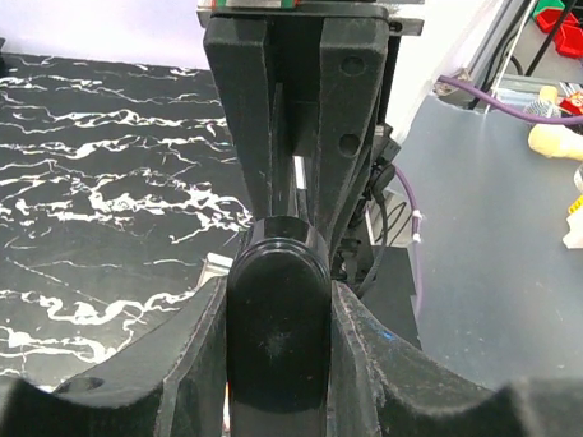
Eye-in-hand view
What's the camera's distance to the surface at <573, 211>?
A: 0.68 m B: 1.88 m C: 1.13 m
Answer: A
What's the camera's distance to the surface at <300, 321>?
A: 0.13 m B: 0.28 m C: 0.06 m D: 0.03 m
Answer: A
What's the camera's distance to the surface at <485, 217>?
A: 0.15 m B: 0.25 m C: 0.41 m D: 0.66 m
Answer: D
